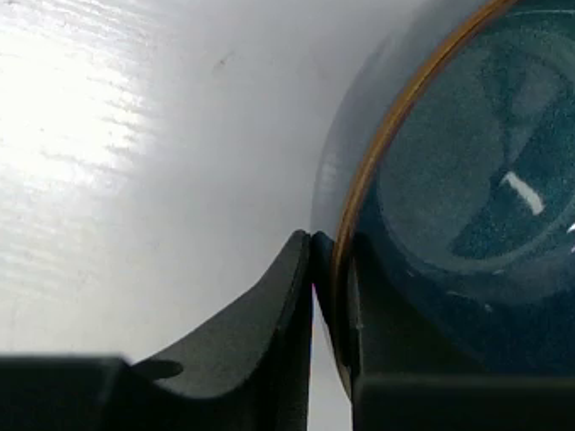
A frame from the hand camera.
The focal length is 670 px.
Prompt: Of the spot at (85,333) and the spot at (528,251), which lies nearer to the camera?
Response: The spot at (528,251).

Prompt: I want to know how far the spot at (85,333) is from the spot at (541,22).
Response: 7.5 in.

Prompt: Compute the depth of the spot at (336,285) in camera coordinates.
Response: 4.3 in.

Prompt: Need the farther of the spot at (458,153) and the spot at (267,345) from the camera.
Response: The spot at (458,153).

